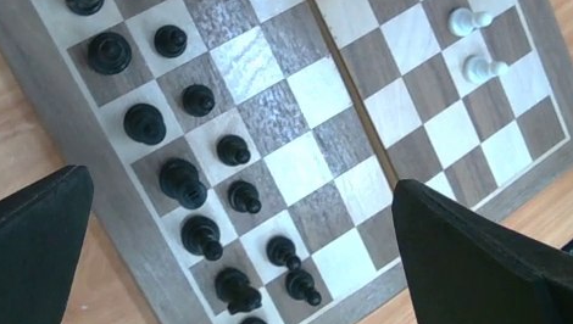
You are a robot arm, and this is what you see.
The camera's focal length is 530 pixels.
Operator: the camera and the point at <240, 284> more than 0.1 meters apart? True or false?
Robot: true
Operator: Seen from the camera, which is farther off, the point at <27, 77> or the point at <287, 233>?
Robot: The point at <287, 233> is further away.
Operator: What depth does the camera see the point at <419, 251> at in metres?
Robot: 0.131 meters.
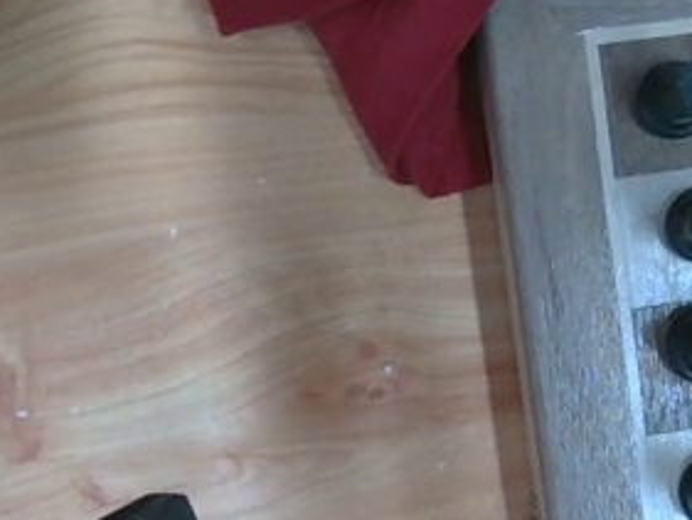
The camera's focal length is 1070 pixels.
Operator: the camera and the point at <195, 494> more than 0.62 meters apart? True or false?
Robot: false
Operator: What depth does the camera see the point at <597, 85> at in metres?
Robot: 0.247 meters.
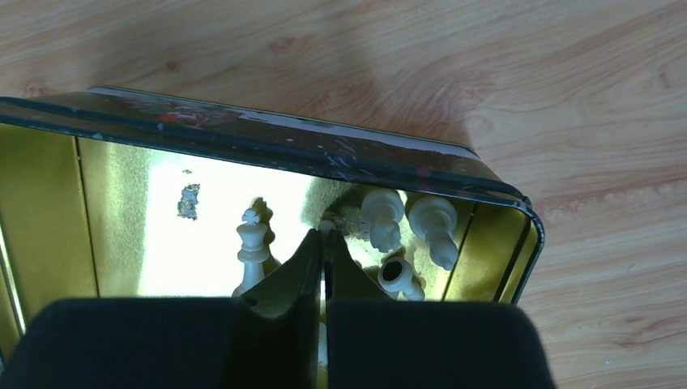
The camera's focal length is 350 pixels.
Operator: the camera and the point at <302, 77> more than 0.069 meters apart? True or false?
Robot: true
Operator: What depth does the camera see the point at <104, 107> at in metres?
Robot: 0.107 meters.
